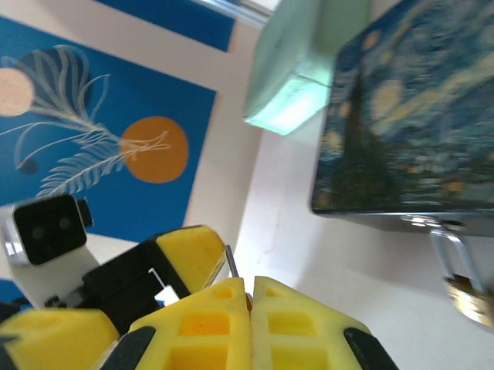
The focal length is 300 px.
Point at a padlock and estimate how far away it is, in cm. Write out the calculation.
Location: (471, 297)
Edge pixels: (446, 286), (476, 270)
Span in the image = sqrt((476 - 446)**2 + (286 - 270)**2) = 34 px
True span ~ 2.2 cm
Depth = focal length * true span / span in the image = 300 * 2.2 / 34 = 19.4 cm
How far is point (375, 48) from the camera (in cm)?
25.6
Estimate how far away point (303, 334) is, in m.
0.072
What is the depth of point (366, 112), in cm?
24.7
